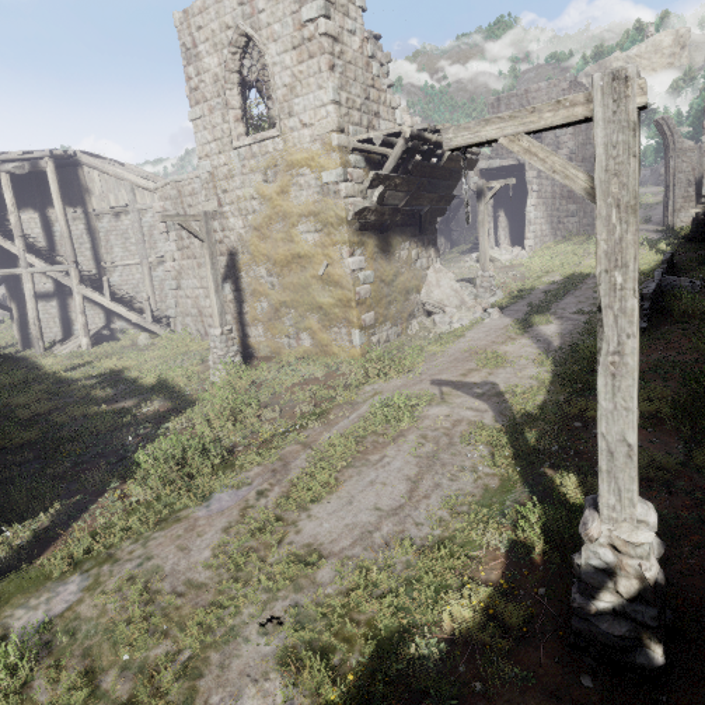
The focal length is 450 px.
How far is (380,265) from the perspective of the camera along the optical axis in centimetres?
1401

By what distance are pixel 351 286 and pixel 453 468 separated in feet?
23.6

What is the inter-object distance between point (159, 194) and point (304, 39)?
10.3 meters

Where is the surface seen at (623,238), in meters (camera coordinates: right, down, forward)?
(2.04, -0.86, 3.20)

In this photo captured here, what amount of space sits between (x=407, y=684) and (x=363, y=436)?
4626 mm

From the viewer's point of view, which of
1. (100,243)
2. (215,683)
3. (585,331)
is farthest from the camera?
(100,243)

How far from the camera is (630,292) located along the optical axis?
129 inches

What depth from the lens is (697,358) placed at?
31.8ft

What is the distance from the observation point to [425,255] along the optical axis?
54.1ft

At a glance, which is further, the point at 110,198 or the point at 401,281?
the point at 110,198

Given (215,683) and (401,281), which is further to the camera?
(401,281)

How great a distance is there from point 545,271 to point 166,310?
2074 centimetres

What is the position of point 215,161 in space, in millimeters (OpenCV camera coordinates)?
(-4566, -6418, 14896)

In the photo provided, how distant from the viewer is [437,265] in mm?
16917

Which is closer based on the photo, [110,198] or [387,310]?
[387,310]

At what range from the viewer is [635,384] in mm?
3435

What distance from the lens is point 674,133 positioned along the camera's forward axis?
82.9 ft

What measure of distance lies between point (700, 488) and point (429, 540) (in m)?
3.74

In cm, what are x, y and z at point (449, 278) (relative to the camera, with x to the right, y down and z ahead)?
(374, -289, 1688)

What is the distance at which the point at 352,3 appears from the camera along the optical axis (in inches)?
479

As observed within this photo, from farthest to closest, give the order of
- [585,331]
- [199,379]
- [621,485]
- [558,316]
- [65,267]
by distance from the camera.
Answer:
1. [65,267]
2. [199,379]
3. [558,316]
4. [585,331]
5. [621,485]

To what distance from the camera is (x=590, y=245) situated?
23.9 m

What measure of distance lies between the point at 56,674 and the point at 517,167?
1256 inches
